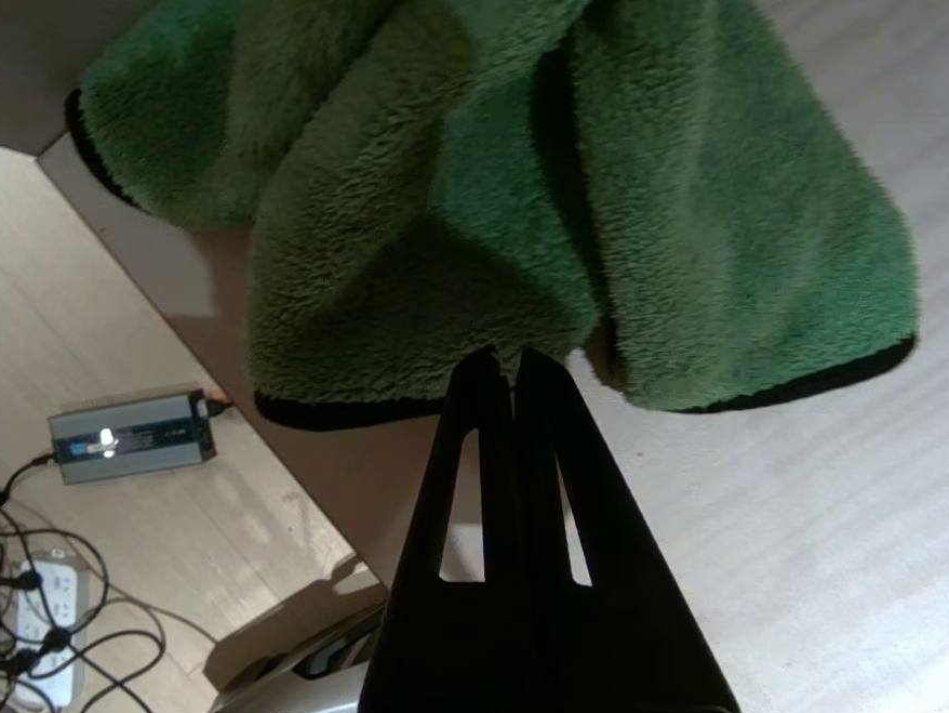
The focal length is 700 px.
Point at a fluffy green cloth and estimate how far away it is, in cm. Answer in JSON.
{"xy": [517, 169], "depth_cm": 14.2}
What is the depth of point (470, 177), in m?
0.142
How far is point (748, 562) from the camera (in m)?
0.199
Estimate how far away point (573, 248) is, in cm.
14.9
